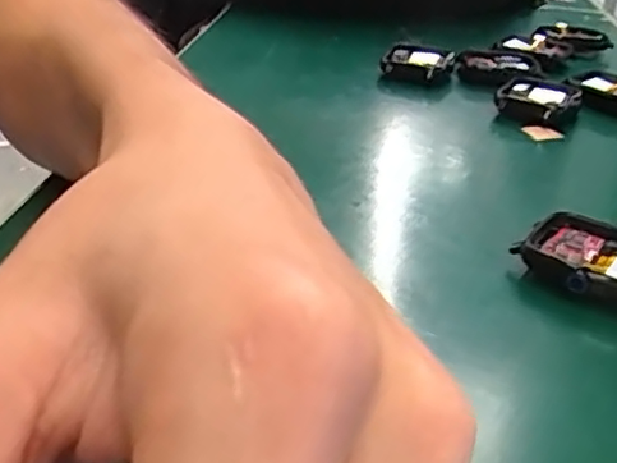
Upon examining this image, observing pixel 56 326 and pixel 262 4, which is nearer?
pixel 56 326

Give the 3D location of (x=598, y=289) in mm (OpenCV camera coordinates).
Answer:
(87, 17, 222)

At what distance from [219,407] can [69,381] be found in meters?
0.04

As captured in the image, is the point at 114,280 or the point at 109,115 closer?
the point at 114,280

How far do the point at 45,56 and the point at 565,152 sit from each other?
0.794 feet

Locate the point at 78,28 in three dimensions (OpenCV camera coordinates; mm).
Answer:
(-76, -67, 245)

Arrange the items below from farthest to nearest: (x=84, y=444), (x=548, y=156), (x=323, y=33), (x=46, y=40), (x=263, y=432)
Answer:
(x=323, y=33), (x=548, y=156), (x=46, y=40), (x=84, y=444), (x=263, y=432)

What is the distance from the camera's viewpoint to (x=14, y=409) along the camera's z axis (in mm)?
100

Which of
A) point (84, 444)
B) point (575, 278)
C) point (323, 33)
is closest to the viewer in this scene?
point (84, 444)

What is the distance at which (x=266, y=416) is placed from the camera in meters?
0.08

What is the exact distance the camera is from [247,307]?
0.271 ft

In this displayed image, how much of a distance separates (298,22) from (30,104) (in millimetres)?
278

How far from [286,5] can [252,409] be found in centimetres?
45.8

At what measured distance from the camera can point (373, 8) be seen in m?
0.49

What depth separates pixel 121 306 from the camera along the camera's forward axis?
4.07 inches

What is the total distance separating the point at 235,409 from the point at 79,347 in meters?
0.04

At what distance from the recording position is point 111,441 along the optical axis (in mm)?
100

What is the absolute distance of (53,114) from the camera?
23.4 cm

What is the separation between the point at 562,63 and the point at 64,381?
1.361 ft

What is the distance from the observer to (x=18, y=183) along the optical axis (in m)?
1.98

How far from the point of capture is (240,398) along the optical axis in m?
0.08

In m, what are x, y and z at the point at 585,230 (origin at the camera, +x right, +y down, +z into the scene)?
(0.094, 0.000, 0.250)
